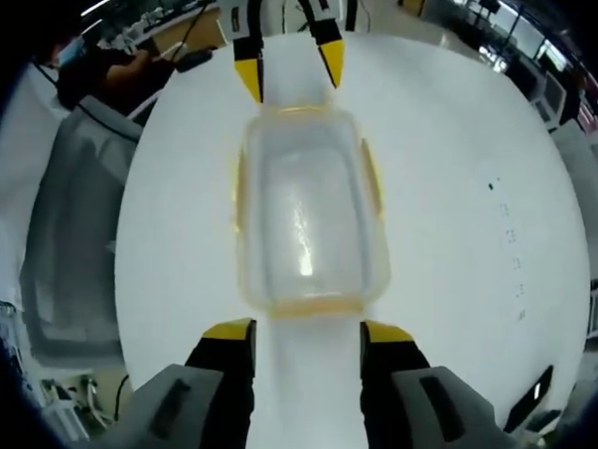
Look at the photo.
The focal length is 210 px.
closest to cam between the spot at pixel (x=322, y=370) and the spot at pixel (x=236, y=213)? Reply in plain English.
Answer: Should be the spot at pixel (x=322, y=370).
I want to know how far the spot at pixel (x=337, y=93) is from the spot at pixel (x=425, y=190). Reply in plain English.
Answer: 19.4 centimeters or so.
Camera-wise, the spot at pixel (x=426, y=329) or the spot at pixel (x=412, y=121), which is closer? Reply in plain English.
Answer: The spot at pixel (x=426, y=329), it seems.
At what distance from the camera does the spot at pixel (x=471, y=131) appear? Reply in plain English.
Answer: Somewhere near 24.6 centimeters.
